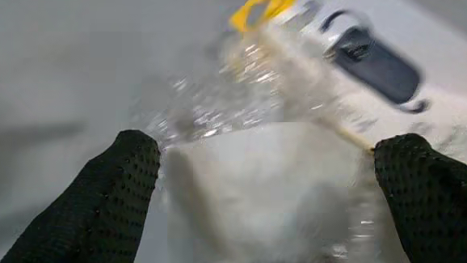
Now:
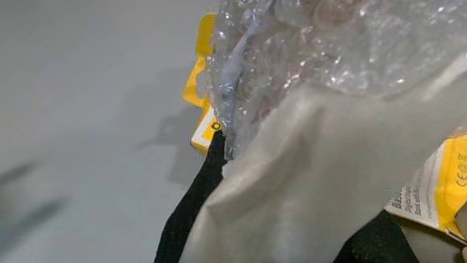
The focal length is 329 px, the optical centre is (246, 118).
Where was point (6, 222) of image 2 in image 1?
[39, 120]
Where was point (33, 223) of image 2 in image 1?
[65, 128]
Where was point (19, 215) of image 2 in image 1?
[52, 117]
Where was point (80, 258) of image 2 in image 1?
hidden
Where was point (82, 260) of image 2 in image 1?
hidden
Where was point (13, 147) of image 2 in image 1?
[50, 44]
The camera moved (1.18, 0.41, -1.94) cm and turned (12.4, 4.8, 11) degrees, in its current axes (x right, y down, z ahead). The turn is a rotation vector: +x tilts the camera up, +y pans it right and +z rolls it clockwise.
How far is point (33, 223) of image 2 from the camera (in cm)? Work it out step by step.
In image 1: (65, 128)
Lens distortion: small
With the camera's turn undone = (65, 128) rotated by (-12.4, -4.8, -11) degrees = (31, 244)
Disparity in y = 244 − 223 = 21 px
Pixels from centre = 244 − 118 = 126 px
Depth = (focal length × move down − pixels from centre × move ahead) ÷ disparity = (329 × 0.41 − 126 × (-1.94)) ÷ 21 = (134.89 − (-244.44)) ÷ 21 = 379.33 ÷ 21 = 18.1 cm
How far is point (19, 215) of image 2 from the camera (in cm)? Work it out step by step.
In image 1: (52, 117)
Lens distortion: small
With the camera's turn undone = (52, 117) rotated by (-12.4, -4.8, -11) degrees = (16, 235)
Disparity in y = 235 − 215 = 20 px
Pixels from centre = 235 − 118 = 117 px
Depth = (focal length × move down − pixels from centre × move ahead) ÷ disparity = (329 × 0.41 − 117 × (-1.94)) ÷ 20 = (134.89 − (-226.98)) ÷ 20 = 361.87 ÷ 20 = 18.1 cm
